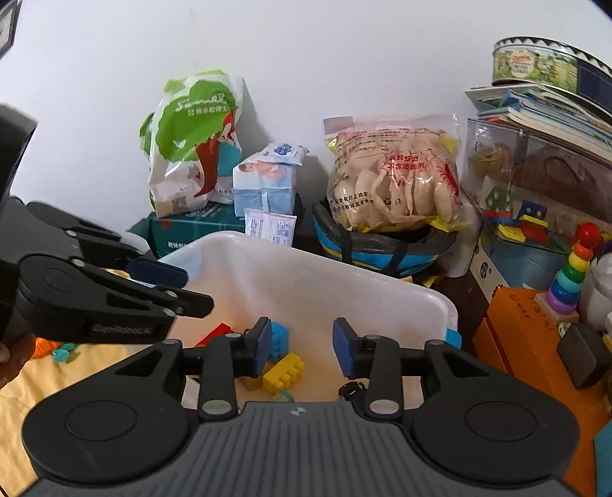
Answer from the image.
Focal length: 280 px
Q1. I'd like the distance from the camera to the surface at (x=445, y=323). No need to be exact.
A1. I'd estimate 8 in.

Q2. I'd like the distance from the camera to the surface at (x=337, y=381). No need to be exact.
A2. I'd estimate 12 in.

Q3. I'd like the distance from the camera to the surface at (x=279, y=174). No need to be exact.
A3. I'd estimate 17 in.

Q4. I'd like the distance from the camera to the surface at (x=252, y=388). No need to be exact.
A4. I'd estimate 11 in.

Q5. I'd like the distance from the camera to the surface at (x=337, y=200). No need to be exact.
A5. I'd estimate 17 in.

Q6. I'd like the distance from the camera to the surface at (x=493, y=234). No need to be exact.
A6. I'd estimate 18 in.

